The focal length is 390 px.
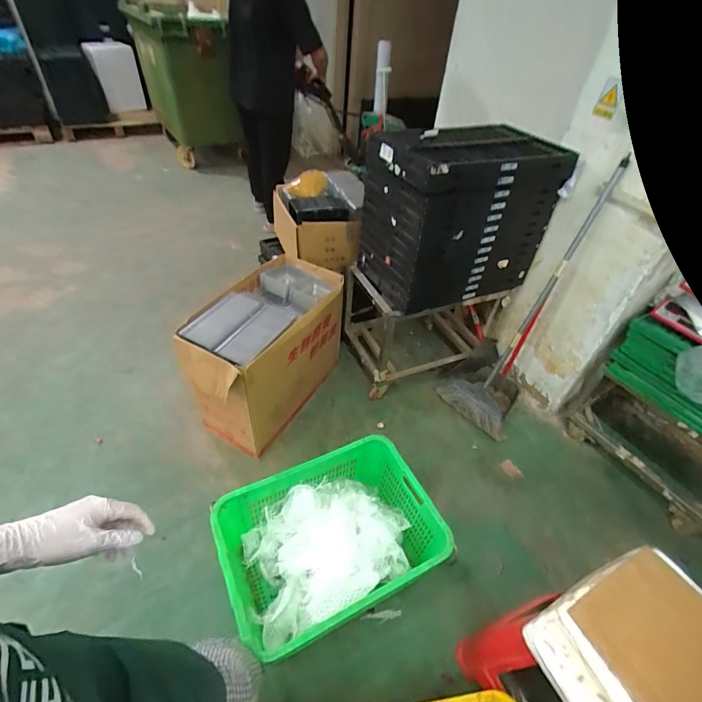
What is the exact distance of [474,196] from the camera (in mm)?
1232

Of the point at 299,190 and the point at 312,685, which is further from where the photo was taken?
the point at 299,190

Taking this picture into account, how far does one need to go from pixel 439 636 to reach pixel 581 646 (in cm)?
52.6

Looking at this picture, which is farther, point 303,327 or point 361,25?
point 361,25

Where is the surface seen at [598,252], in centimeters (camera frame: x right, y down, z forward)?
(83.7, -33.2, 132.9)

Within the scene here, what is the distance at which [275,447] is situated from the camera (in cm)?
155.8

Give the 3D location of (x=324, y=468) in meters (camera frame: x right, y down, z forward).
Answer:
(-0.083, 0.366, 1.225)

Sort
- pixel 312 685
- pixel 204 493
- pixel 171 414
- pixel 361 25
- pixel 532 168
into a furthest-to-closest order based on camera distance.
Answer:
1. pixel 361 25
2. pixel 171 414
3. pixel 204 493
4. pixel 532 168
5. pixel 312 685

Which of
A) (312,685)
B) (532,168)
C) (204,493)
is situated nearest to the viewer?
(312,685)

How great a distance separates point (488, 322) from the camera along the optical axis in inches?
71.91

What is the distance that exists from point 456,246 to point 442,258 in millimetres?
58

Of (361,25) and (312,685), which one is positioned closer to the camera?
(312,685)

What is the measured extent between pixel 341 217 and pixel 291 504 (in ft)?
4.453

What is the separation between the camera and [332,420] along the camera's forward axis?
170.0cm

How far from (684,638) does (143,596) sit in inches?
51.30

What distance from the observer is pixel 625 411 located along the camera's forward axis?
1.765 meters

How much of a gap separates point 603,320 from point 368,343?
99.0cm

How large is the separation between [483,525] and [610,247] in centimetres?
104.0

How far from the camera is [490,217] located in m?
1.308

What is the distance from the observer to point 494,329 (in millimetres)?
1825

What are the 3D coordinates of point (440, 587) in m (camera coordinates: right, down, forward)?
(0.264, 0.698, 1.160)

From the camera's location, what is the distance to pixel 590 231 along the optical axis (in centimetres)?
130.8

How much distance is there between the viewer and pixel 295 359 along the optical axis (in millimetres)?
1416
